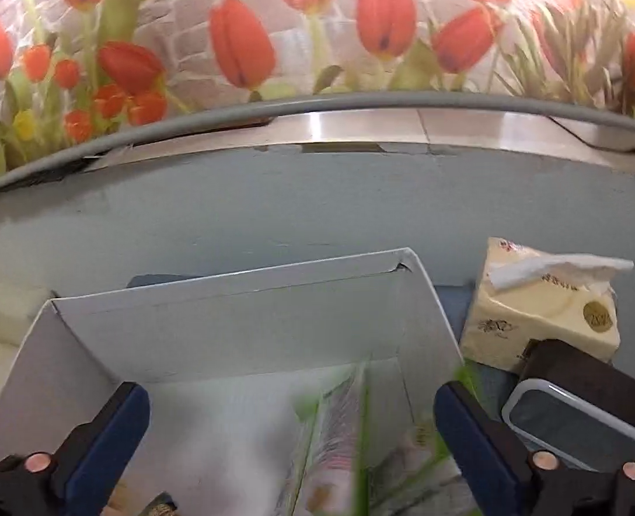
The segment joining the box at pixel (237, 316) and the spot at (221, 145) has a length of 25 centimeters.
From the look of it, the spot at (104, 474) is 7 centimeters from the camera.
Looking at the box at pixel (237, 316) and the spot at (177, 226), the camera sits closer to the box at pixel (237, 316).
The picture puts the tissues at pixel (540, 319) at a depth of 23 centimeters.
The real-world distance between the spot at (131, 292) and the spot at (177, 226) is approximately 27 centimeters.
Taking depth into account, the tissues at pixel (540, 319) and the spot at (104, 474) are 27 centimeters apart.
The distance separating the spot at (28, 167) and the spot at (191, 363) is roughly 39 centimeters.
